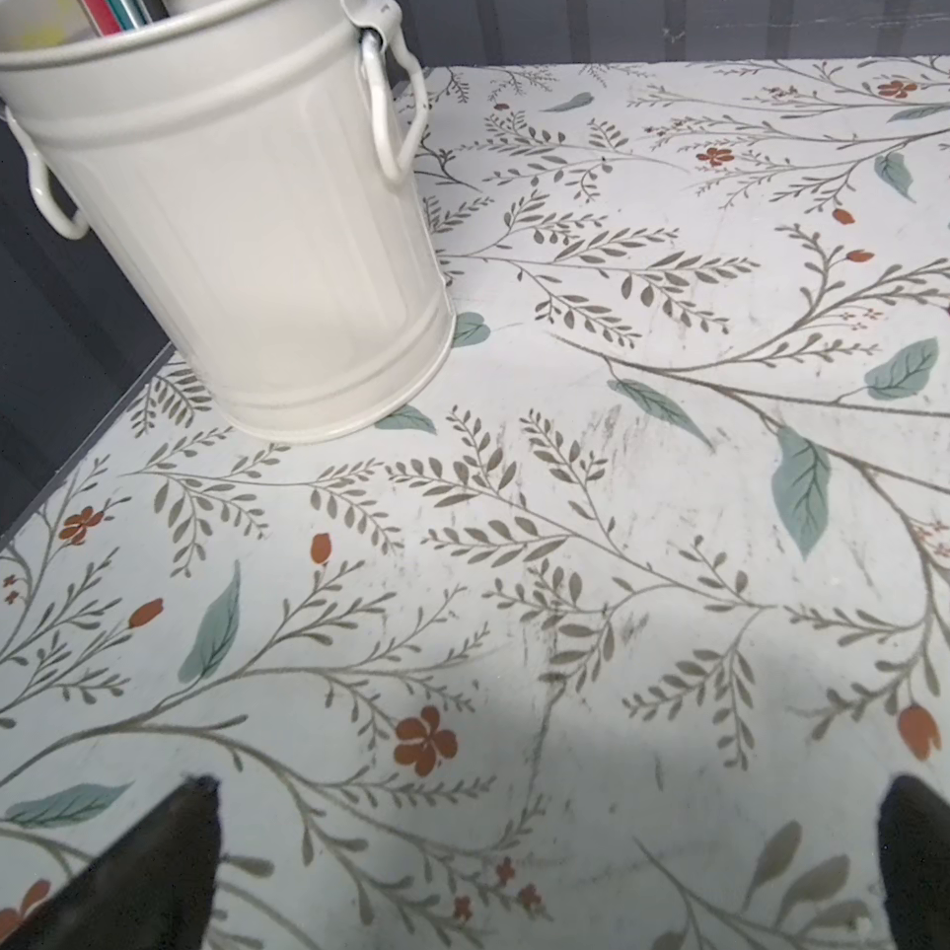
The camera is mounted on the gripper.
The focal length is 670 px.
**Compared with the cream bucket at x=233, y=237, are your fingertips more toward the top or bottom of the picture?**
Bottom

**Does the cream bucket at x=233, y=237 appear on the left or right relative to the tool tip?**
Left

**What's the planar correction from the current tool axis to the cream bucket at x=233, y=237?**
Left: 78 mm and up: 55 mm

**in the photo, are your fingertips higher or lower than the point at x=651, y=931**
Higher

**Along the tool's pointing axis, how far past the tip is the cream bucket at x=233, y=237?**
About 112 mm

